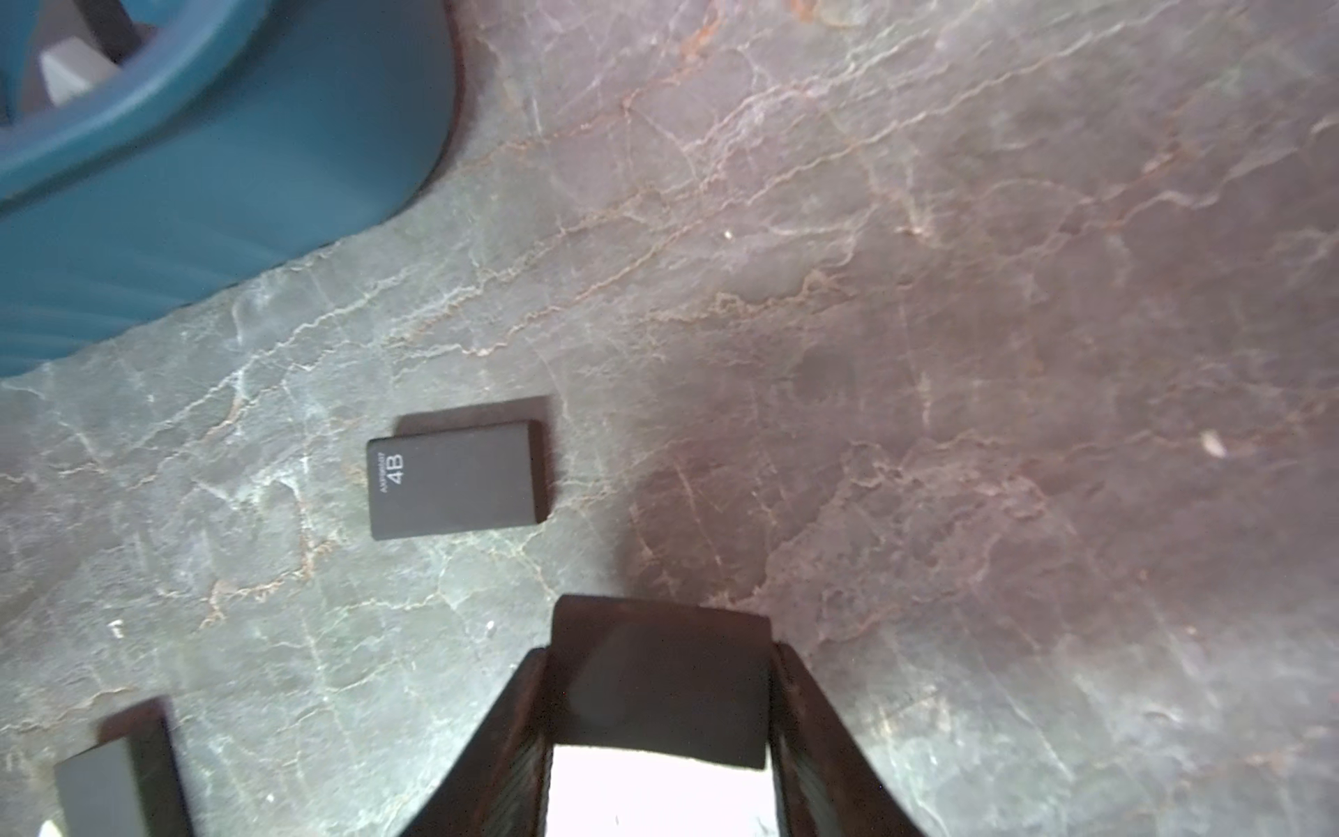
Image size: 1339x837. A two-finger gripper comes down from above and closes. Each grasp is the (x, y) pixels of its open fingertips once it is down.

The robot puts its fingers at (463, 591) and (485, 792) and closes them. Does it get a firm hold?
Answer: No

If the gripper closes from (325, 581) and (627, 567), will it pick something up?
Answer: No

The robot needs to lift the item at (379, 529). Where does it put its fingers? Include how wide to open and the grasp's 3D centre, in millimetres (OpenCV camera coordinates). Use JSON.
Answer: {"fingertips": [[458, 386], [471, 575]], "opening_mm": 48, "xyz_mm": [-53, 17, 126]}

